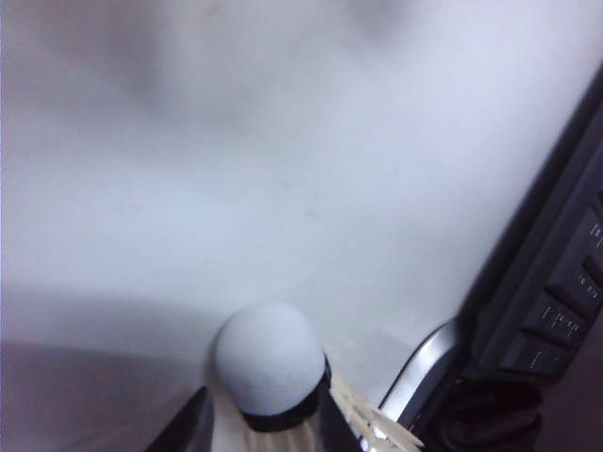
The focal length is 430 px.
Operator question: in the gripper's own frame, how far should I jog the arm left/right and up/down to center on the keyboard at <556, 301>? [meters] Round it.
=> 0.11 right, 0.04 down
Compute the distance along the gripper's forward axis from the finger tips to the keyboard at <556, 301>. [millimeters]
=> 77
